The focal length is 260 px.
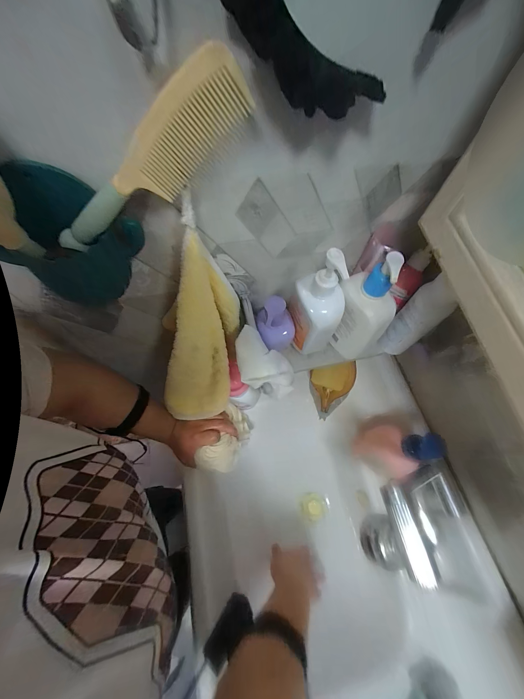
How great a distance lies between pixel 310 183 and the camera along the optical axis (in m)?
0.263

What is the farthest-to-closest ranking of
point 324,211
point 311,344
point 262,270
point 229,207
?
point 311,344 → point 262,270 → point 324,211 → point 229,207

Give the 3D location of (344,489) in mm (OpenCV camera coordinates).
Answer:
(186, 317, 583)

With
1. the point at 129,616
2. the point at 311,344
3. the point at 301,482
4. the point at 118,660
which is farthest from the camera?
the point at 301,482

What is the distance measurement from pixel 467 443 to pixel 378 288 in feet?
0.954

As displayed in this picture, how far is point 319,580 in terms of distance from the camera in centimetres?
49.2

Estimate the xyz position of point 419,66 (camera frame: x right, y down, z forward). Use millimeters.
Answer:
(117, -209, 190)

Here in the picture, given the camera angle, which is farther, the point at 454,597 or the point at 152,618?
the point at 454,597

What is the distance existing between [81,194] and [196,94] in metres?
0.129

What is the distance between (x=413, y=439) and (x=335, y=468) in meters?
0.260

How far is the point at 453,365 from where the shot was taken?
40.5cm

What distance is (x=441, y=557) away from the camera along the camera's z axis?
1.459ft

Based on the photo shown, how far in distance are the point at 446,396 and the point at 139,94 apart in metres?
0.534

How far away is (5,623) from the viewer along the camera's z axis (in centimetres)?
15.1

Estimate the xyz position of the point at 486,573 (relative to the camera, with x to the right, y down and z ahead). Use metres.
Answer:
(0.349, 0.348, 0.399)

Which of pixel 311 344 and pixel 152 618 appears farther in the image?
pixel 311 344

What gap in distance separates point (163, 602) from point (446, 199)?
17.40 inches

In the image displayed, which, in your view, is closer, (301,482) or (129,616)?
(129,616)

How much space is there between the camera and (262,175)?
0.801ft

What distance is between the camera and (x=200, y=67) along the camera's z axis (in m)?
0.161

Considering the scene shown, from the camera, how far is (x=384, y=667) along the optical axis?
41.3cm

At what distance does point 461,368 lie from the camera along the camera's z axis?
39.4 cm

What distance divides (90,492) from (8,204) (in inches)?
9.84
